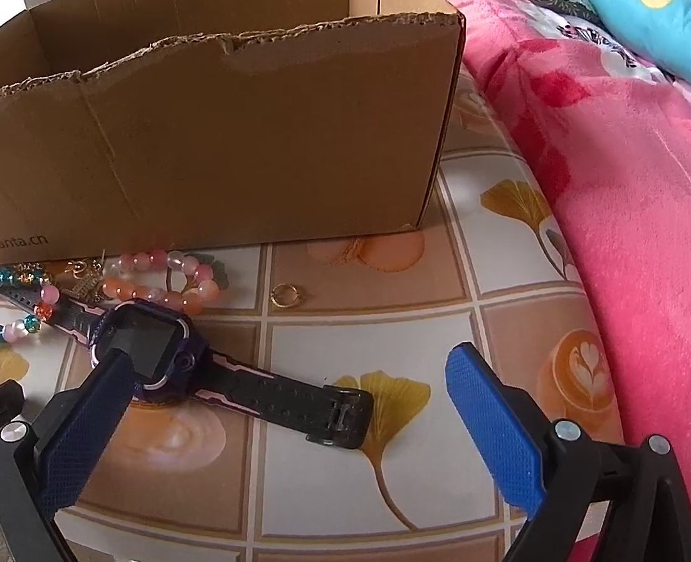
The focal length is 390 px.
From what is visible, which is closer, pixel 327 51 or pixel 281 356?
pixel 327 51

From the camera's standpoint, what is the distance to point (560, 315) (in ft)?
0.543

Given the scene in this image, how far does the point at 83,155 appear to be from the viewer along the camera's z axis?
0.403 ft

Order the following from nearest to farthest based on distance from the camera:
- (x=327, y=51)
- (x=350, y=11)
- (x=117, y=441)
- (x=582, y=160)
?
(x=327, y=51), (x=117, y=441), (x=582, y=160), (x=350, y=11)

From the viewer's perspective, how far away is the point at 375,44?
0.361 feet

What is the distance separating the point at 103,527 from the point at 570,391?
0.669 ft

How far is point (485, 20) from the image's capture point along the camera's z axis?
1.022 feet

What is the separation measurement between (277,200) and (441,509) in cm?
14.8

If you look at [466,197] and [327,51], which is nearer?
[327,51]

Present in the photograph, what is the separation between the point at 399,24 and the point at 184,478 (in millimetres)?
183

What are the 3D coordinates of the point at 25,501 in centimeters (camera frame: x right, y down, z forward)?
(-5.1, 4.0, 4.0)

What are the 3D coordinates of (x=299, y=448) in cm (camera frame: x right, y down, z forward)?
(-1.6, 6.6, 14.1)

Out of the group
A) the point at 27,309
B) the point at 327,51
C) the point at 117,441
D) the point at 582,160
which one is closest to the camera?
the point at 327,51

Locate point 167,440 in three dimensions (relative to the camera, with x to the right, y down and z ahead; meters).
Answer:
(-0.070, 0.068, 0.137)

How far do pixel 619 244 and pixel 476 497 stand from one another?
15.0cm

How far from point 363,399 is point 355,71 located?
0.120 metres

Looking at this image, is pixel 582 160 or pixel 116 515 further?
pixel 582 160

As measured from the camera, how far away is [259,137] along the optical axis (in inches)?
5.33

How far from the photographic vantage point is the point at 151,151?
0.130m

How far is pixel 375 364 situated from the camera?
0.530 ft

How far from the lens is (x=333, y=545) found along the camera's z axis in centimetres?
12.0

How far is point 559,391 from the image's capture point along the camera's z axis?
14.6cm

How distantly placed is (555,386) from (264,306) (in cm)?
13.8
